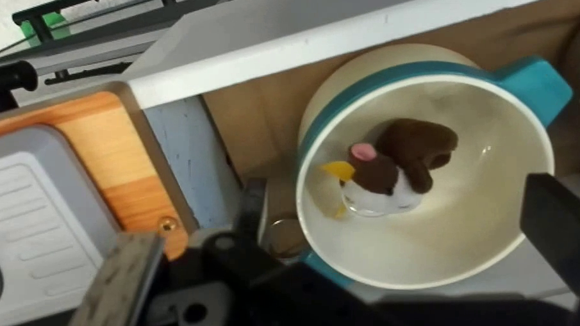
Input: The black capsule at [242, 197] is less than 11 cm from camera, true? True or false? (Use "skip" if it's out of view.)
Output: skip
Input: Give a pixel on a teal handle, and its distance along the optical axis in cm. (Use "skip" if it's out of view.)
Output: [537, 89], 19.8 cm
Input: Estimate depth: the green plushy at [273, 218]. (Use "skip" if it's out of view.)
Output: skip
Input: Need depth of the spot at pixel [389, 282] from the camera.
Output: 24.7 cm.
